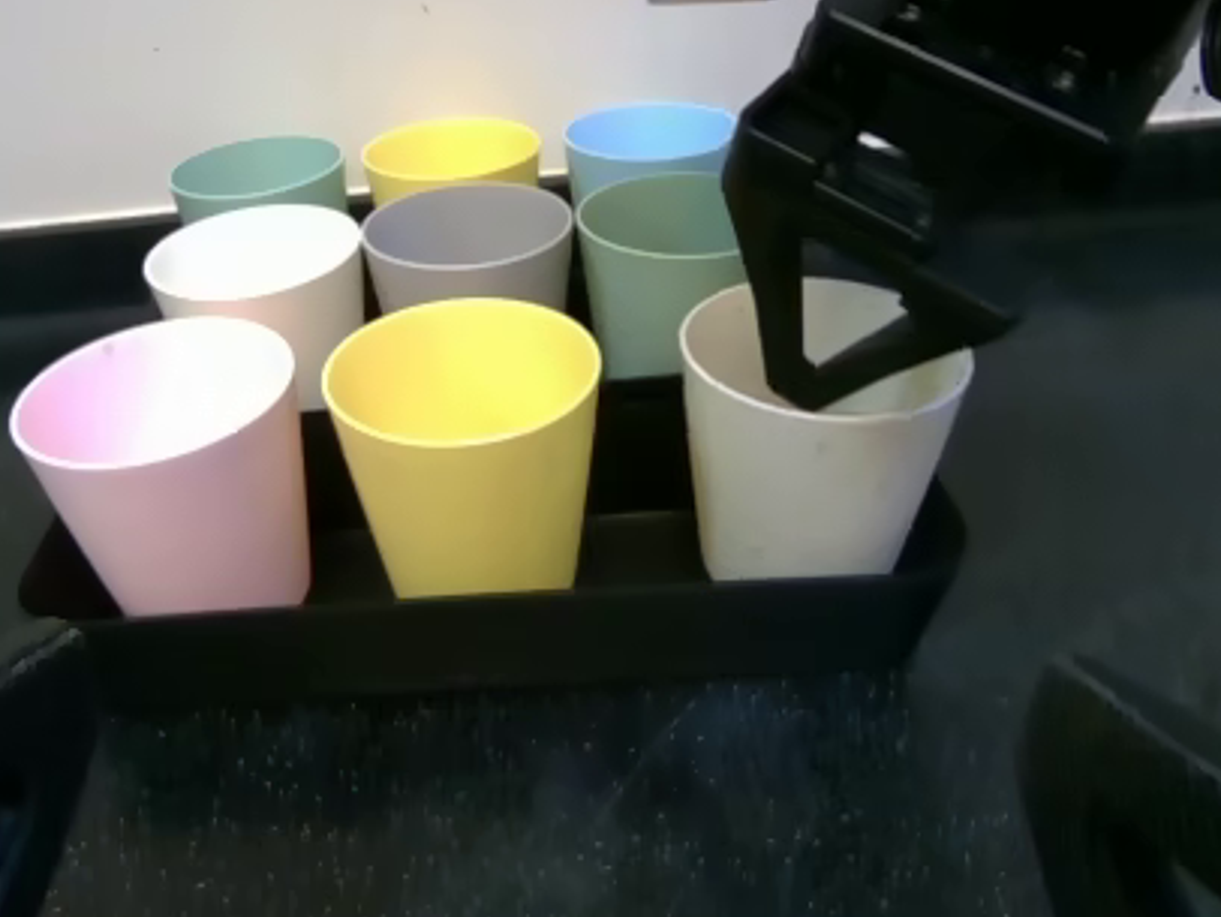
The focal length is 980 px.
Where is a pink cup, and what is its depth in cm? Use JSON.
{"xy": [154, 422], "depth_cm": 29.1}
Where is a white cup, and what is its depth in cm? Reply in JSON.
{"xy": [810, 476], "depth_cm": 24.3}
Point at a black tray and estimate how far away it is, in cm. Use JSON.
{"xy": [651, 623], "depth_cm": 27.0}
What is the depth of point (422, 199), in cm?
36.5
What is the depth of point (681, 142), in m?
0.416
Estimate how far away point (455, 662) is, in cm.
27.6
